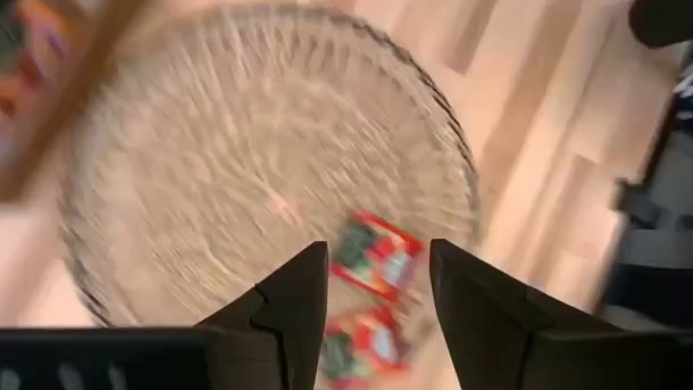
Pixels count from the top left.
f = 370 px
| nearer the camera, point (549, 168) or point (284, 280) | point (284, 280) |
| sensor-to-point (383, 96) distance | 13.9 inches |
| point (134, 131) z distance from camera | 12.7 inches |
